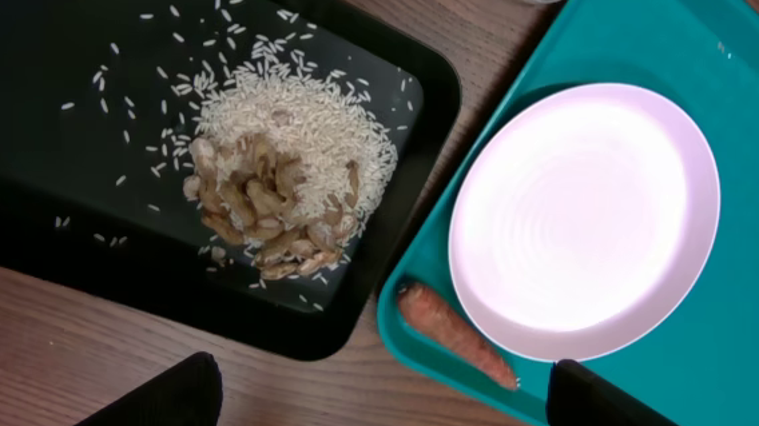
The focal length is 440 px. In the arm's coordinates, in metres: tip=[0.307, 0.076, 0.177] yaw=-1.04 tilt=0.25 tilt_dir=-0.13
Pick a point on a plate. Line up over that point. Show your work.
Plate: pixel (588, 208)
Spot straight below the gripper: (339, 209)
Error right in the image ≈ 0.165 m
Error up in the image ≈ -0.006 m
Image right, in the arm's axes = (cos(yaw), sin(yaw)) = (cos(-1.04), sin(-1.04)) = (0.506, -0.862)
Image up, in the arm's axes = (-sin(yaw), cos(yaw)) = (0.862, 0.506)
Move = error right · image right + error up · image up = 0.165 · (0.506, -0.862) + (-0.006) · (0.862, 0.506) = (0.078, -0.145) m
Target = tip + move = (0.307, 0.076) + (0.078, -0.145) = (0.385, -0.069) m
Length of the move = √(0.078² + (-0.145)²) = 0.165 m
Lined up already (within 0.02 m)? 0.165 ≥ 0.02, so no
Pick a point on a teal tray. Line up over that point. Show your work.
Teal tray: pixel (671, 36)
Spot straight below the gripper: (339, 209)
Error right in the image ≈ 0.209 m
Error up in the image ≈ 0.103 m
Image right, in the arm's axes = (cos(yaw), sin(yaw)) = (cos(-1.04), sin(-1.04)) = (0.506, -0.862)
Image up, in the arm's axes = (-sin(yaw), cos(yaw)) = (0.862, 0.506)
Move = error right · image right + error up · image up = 0.209 · (0.506, -0.862) + 0.103 · (0.862, 0.506) = (0.195, -0.128) m
Target = tip + move = (0.307, 0.076) + (0.195, -0.128) = (0.502, -0.052) m
Length of the move = √(0.195² + (-0.128)²) = 0.233 m
Lined up already (within 0.02 m)? 0.233 ≥ 0.02, so no
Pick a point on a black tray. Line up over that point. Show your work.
Black tray: pixel (44, 156)
Spot straight below the gripper: (339, 209)
Error right in the image ≈ -0.160 m
Error up in the image ≈ 0.031 m
Image right, in the arm's axes = (cos(yaw), sin(yaw)) = (cos(-1.04), sin(-1.04)) = (0.506, -0.862)
Image up, in the arm's axes = (-sin(yaw), cos(yaw)) = (0.862, 0.506)
Move = error right · image right + error up · image up = -0.160 · (0.506, -0.862) + 0.031 · (0.862, 0.506) = (-0.054, 0.154) m
Target = tip + move = (0.307, 0.076) + (-0.054, 0.154) = (0.253, 0.230) m
Length of the move = √((-0.054)² + 0.154²) = 0.163 m
Lined up already (within 0.02 m)? 0.163 ≥ 0.02, so no
